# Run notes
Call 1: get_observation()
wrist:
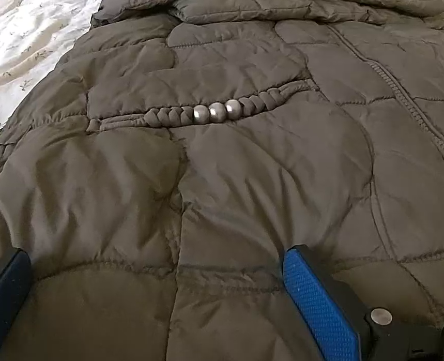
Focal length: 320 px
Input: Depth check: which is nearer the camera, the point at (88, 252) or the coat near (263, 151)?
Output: the point at (88, 252)
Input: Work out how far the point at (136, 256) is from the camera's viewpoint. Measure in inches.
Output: 4.3 inches
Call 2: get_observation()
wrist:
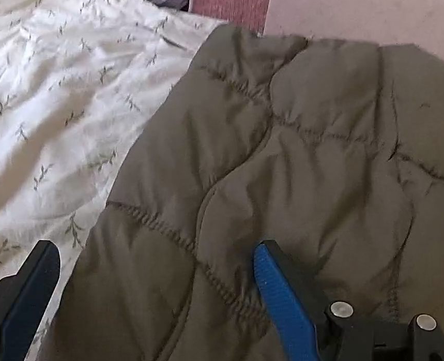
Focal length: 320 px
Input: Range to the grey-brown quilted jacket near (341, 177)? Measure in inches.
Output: 5.6 inches
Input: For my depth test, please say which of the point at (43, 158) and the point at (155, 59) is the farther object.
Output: the point at (155, 59)
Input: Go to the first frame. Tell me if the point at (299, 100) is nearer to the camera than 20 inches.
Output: yep
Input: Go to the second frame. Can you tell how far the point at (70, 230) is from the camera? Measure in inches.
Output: 7.2 inches
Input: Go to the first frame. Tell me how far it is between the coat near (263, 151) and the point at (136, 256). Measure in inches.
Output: 3.0 inches
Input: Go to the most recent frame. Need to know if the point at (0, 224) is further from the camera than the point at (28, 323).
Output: yep
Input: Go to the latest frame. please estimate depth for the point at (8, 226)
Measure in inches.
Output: 6.5 inches
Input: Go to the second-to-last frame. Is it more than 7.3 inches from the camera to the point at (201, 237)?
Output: nope
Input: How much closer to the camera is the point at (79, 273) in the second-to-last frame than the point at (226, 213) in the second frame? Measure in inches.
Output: 1.0 inches
